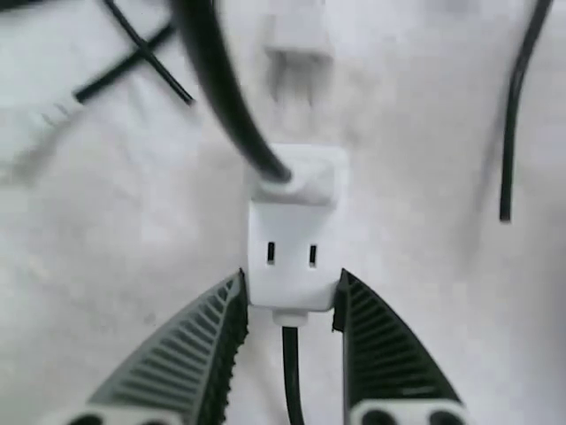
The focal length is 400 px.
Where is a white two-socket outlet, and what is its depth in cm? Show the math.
Location: (295, 217)
Edge pixels: (289, 315), (301, 145)
Size in the image = √((301 - 289)² + (315 - 145)²) = 170 px
Physical size ≈ 5.2 cm
Distance = focal length · physical size / size in the image = 400 · 5.2 / 170 = 12.2 cm
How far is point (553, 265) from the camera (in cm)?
14.5
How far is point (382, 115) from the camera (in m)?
0.146
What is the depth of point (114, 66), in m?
0.156
